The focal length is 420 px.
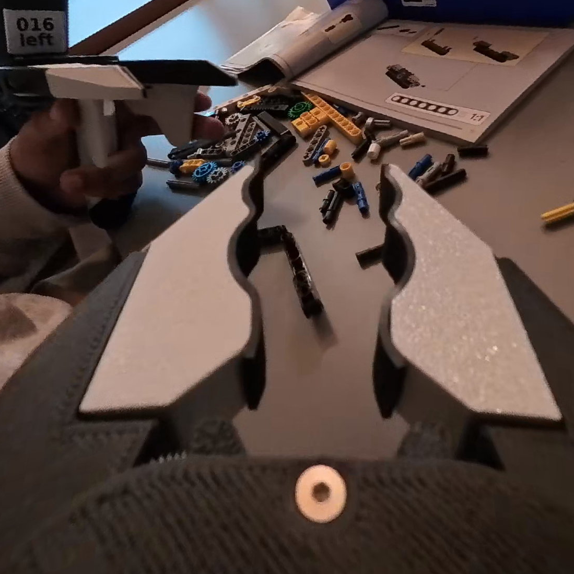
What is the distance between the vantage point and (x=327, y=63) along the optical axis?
345mm

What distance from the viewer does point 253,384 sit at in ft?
0.267

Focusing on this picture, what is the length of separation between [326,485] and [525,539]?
23 millimetres

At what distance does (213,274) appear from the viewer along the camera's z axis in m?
0.090

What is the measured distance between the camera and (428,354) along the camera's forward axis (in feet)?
0.239

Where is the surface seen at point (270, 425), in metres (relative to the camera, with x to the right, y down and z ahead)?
(-0.005, 0.053, 0.188)

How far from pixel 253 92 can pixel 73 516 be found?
0.377m

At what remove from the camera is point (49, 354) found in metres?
0.078

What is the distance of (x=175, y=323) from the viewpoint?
0.266ft

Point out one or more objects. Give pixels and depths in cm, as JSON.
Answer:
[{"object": "open instruction booklet", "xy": [447, 71], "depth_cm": 27.1}]

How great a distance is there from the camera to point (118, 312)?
0.084 meters

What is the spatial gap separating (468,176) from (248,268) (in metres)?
0.161

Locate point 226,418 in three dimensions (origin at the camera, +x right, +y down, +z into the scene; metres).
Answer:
(-0.010, 0.021, 0.080)

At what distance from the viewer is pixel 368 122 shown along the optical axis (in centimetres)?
27.0
